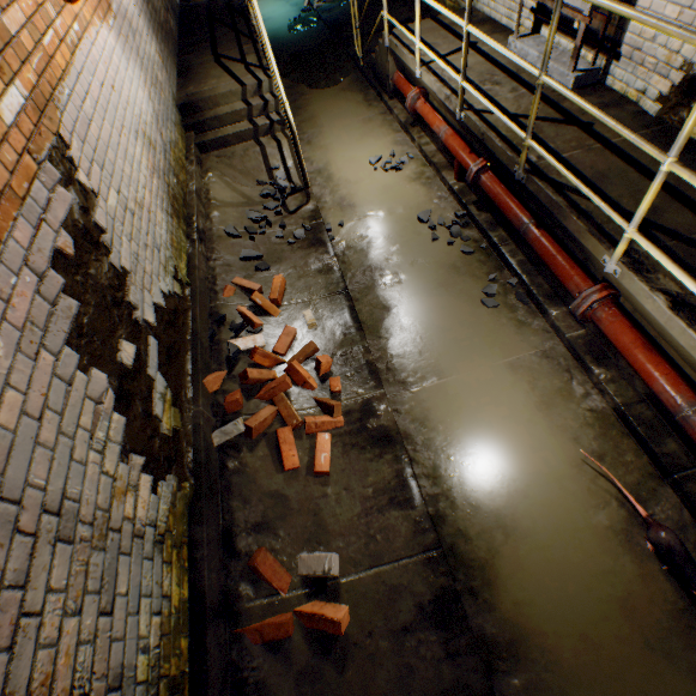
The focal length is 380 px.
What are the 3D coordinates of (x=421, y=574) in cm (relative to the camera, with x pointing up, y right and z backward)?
(-147, 47, -254)

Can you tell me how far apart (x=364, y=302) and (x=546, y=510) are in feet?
7.99

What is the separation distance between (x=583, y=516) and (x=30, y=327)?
3.39 m

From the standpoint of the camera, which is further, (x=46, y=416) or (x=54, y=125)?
(x=54, y=125)

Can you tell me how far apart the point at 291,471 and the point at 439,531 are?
1149mm

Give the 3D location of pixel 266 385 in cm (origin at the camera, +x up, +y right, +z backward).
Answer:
(-31, -70, -328)

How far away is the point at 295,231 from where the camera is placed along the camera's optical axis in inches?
180

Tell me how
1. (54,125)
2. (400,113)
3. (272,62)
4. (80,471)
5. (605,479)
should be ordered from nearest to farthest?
(80,471) < (54,125) < (605,479) < (272,62) < (400,113)

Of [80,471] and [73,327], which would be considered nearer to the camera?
[80,471]

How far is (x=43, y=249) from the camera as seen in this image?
1729 mm

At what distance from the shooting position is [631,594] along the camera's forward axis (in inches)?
96.0

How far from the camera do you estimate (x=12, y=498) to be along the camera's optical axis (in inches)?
49.9

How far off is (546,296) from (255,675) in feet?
11.8

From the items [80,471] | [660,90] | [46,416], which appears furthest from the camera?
[660,90]

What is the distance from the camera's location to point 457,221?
4.46 meters

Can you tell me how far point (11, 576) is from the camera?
47.1 inches

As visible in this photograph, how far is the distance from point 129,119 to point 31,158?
6.24ft

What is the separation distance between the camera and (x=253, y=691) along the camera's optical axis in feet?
6.81

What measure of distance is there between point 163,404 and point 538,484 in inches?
106

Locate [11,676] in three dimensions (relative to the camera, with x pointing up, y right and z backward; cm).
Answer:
(-95, -98, -112)

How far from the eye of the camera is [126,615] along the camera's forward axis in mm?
1640

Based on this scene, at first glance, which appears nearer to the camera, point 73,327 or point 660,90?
point 73,327

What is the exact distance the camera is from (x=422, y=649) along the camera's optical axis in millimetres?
2324
